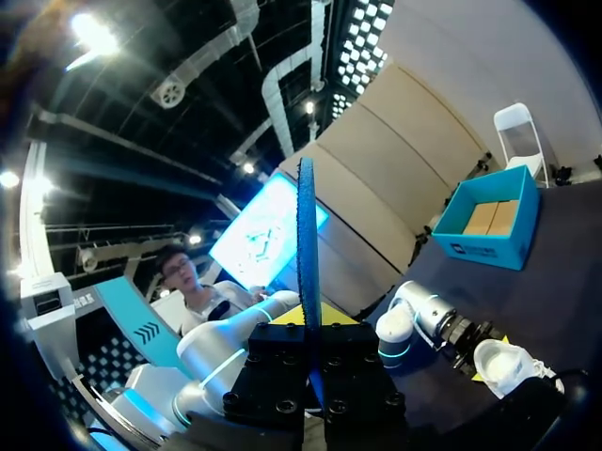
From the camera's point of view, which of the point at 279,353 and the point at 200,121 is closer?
the point at 279,353

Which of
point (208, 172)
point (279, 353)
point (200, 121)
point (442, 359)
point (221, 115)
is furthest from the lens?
point (208, 172)

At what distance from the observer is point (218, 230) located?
637.4cm

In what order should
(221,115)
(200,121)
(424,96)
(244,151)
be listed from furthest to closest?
(244,151), (221,115), (200,121), (424,96)

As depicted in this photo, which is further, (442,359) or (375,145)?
(375,145)

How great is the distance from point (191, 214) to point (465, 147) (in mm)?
6979

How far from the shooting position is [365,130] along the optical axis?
85.20 inches

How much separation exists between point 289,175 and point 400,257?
1472 mm

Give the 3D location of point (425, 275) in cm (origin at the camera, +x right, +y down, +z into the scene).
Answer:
(47.5, 19.1, 74.0)

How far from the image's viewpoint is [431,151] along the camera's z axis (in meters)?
2.08

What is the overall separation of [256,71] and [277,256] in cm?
448.4

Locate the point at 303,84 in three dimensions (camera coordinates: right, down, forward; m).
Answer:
(-0.326, -4.264, 4.586)

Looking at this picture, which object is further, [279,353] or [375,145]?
[375,145]

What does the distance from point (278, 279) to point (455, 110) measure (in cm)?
264.0

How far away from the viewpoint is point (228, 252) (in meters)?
1.74

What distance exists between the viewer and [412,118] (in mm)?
2005

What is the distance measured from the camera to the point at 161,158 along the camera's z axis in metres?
3.44

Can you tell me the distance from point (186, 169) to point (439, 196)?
5629mm

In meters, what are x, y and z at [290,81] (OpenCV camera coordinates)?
(-0.667, -4.096, 4.253)

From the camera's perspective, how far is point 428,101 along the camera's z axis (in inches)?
72.50

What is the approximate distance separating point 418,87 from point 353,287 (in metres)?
2.65

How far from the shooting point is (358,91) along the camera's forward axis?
4599mm

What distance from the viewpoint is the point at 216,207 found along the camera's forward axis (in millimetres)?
6086
